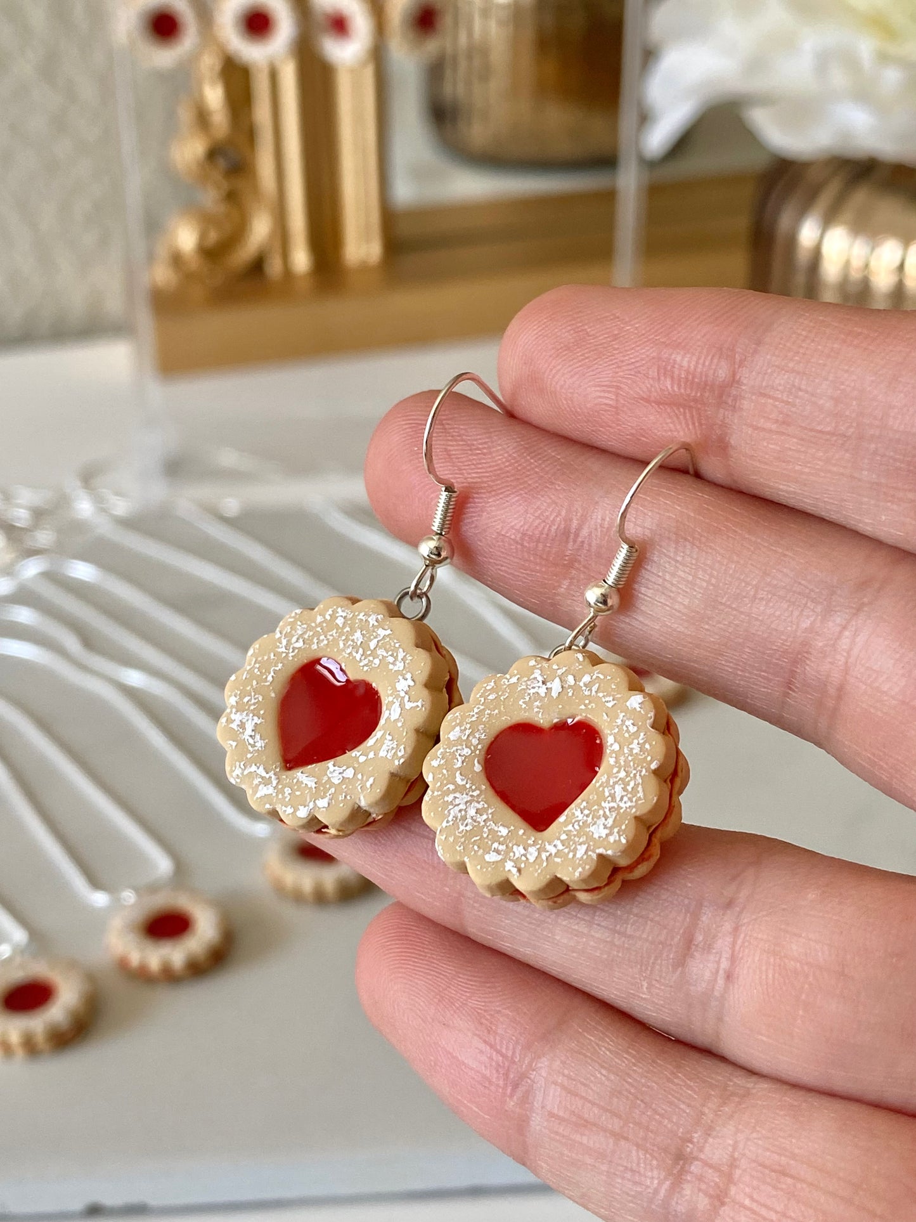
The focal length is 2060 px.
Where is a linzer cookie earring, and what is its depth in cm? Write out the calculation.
Location: (558, 765)
Opposite edges: (511, 897), (683, 442)
Apparent span = √((683 − 511)² + (897 − 442)²) = 486 px
Actual span ≈ 3.7 cm
Depth = focal length × actual span ÷ apparent span = 2060 × 3.7 ÷ 486 = 15.7 cm
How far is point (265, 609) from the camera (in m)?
0.216
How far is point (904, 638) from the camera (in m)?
0.157
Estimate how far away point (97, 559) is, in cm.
22.4
